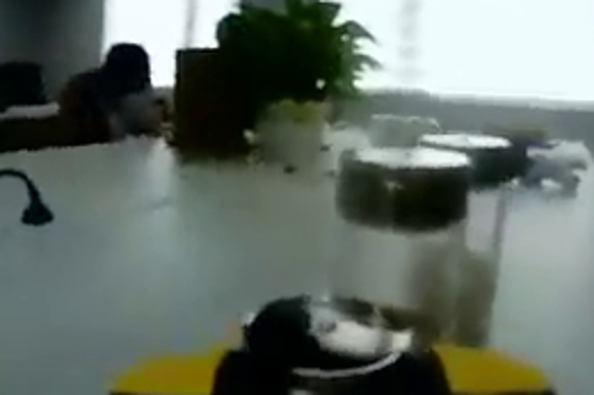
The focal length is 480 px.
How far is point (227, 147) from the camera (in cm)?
114.5
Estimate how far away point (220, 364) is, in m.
0.11
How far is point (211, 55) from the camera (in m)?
1.11
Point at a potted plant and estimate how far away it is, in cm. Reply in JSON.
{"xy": [298, 60], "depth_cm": 102.6}
